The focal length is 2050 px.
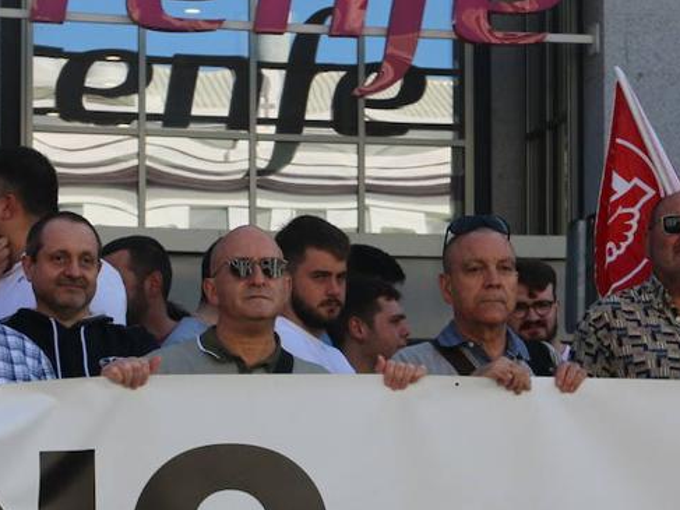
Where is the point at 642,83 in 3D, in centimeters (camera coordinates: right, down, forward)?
(207, -117, 1413)

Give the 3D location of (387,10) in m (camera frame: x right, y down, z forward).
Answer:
(0.35, -1.80, 15.22)

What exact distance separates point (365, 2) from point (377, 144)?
4.54 feet

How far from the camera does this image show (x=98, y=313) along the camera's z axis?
22.1 feet

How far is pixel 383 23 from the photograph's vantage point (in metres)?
15.1

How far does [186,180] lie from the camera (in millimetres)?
14966

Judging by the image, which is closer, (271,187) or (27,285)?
(27,285)

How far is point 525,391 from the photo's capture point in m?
5.15

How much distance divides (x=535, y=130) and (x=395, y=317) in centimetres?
834

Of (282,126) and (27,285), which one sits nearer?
(27,285)

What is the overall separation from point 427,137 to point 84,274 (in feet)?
30.8

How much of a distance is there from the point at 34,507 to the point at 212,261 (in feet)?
3.49

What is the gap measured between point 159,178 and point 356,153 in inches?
58.5

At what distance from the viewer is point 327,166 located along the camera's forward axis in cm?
1521

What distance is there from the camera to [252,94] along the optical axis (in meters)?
15.0

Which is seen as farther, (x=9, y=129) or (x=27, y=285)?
(x=9, y=129)

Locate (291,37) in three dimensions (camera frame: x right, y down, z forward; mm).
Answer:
(-358, -1587, 15072)

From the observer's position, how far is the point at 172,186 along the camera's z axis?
14955 mm

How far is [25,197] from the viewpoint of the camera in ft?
23.0

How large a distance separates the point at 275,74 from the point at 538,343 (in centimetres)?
813

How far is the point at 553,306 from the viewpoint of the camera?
7.83 meters
